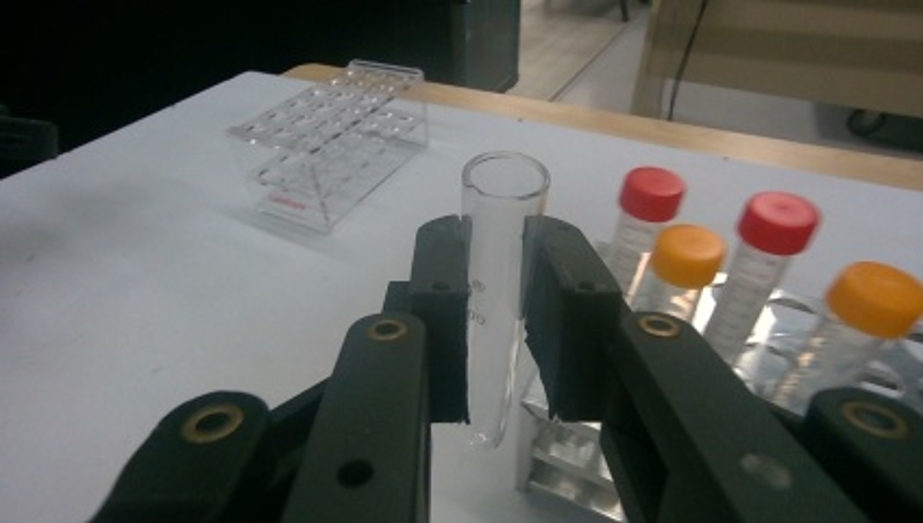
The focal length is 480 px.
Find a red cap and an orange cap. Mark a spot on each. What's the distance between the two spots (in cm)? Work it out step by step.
Red cap: at (651, 188), depth ≈ 16.2 cm
Orange cap: at (876, 293), depth ≈ 12.7 cm
Difference across the image ≈ 5.8 cm
Depth difference = 16.2 - 12.7 = 3.5 cm
Straight-line distance = √(difference across the image² + depth difference²) = √(5.8² + 3.5²) = 6.8 cm
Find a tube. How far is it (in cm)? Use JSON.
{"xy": [497, 330], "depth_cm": 9.5}
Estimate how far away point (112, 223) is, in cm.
38.8
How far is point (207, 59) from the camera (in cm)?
108.3
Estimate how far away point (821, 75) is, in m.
1.289
